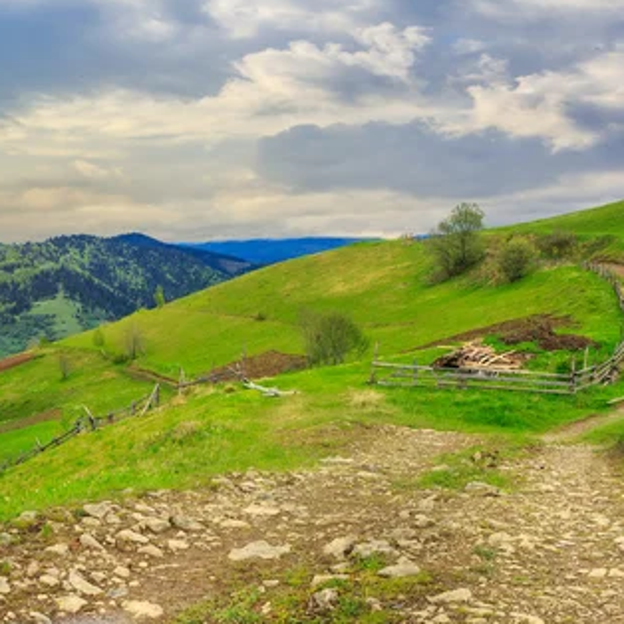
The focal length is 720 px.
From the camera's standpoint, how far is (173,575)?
1136cm

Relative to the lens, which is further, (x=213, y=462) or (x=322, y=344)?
(x=322, y=344)

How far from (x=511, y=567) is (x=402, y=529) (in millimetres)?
2340

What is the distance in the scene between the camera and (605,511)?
15536 millimetres

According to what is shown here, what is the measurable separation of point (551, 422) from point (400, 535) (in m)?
20.2

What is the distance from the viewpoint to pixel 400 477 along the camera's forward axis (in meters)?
18.6

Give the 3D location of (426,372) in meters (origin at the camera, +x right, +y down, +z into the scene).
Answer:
(5.75, 3.21, 38.09)

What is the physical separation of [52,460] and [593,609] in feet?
103

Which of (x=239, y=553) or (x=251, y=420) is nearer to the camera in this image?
(x=239, y=553)

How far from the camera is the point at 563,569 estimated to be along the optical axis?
11.8 meters

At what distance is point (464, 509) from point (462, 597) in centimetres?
519

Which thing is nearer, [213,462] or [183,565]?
[183,565]

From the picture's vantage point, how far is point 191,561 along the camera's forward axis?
39.4 feet

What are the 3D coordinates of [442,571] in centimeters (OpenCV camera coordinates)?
(194, 399, 1126)

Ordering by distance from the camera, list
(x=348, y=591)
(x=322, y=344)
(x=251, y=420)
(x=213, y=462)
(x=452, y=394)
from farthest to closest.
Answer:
1. (x=322, y=344)
2. (x=452, y=394)
3. (x=251, y=420)
4. (x=213, y=462)
5. (x=348, y=591)

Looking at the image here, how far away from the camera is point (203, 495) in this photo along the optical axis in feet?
51.9

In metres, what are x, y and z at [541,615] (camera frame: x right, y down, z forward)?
(2.99, 4.04, 9.93)

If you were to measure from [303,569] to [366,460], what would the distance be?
9.71 metres

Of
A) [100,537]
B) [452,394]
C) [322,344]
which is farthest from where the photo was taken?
[322,344]

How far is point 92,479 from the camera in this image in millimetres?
17199

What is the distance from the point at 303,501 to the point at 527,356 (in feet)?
101

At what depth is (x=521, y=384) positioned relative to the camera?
3650cm

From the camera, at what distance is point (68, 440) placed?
163ft
